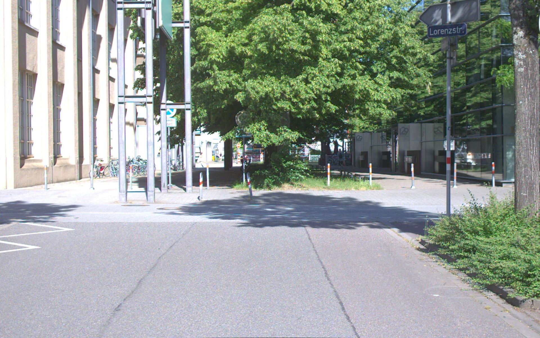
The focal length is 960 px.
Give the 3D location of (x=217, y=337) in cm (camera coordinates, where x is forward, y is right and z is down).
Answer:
(784, -41, 139)

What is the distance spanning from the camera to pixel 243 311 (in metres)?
8.98

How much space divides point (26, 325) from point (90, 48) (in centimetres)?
4655

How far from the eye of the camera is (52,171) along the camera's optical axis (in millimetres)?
40342

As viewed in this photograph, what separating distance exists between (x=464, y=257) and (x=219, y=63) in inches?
875

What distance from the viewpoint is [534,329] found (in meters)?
8.35

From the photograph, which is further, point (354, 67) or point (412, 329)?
point (354, 67)

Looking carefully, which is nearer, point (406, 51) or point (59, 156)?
point (406, 51)

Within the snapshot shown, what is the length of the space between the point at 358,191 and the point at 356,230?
54.4ft

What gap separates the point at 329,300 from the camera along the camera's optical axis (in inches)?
382

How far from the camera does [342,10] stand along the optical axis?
1285 inches

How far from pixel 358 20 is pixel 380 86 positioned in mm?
3384

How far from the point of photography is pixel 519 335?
314 inches

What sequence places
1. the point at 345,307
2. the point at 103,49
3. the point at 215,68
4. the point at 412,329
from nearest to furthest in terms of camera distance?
the point at 412,329, the point at 345,307, the point at 215,68, the point at 103,49

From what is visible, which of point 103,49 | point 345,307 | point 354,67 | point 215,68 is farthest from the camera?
point 103,49

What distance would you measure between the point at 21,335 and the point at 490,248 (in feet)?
18.5

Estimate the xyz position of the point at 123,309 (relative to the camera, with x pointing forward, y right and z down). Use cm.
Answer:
(912, -137, 135)

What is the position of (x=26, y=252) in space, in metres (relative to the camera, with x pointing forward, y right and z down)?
(13.84, -3.47, 1.23)

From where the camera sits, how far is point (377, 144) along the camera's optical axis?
75.1 meters

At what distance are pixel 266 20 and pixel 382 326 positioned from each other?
23.5 metres

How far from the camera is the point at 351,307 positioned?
9.26m

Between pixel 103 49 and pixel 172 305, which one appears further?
pixel 103 49

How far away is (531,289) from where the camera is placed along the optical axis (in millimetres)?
9342
